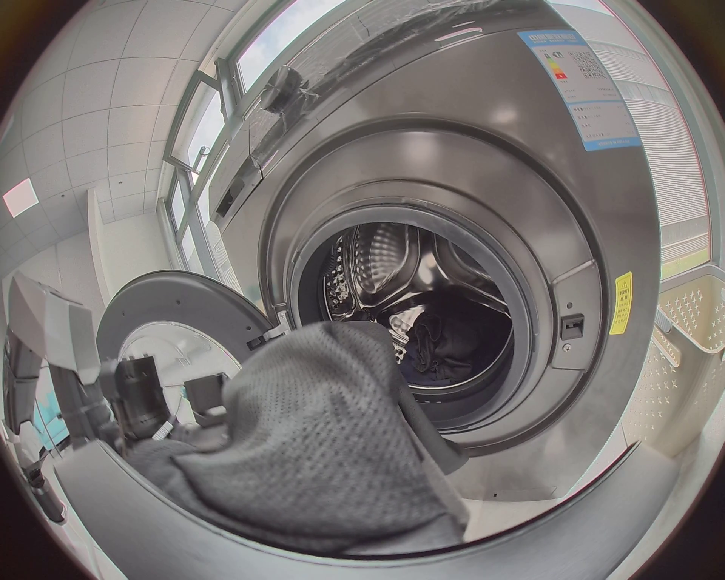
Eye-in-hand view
- When you look at this picture and think about how far things are from the camera, which would you say is nearer, the spot at pixel x=283, y=276 or the spot at pixel x=330, y=201?
- The spot at pixel x=330, y=201, I think.
- How distant is the spot at pixel x=245, y=165 from the spot at pixel x=283, y=276?
- 178 millimeters or so.
- Depth to the spot at pixel x=272, y=159, please.
- 205 millimeters.
- Camera-to-spot at pixel x=458, y=411 range?
- It's 237 millimeters away.
- Is the spot at pixel x=442, y=247 more in the foreground than the spot at pixel x=245, y=165? Return a boolean.
- false
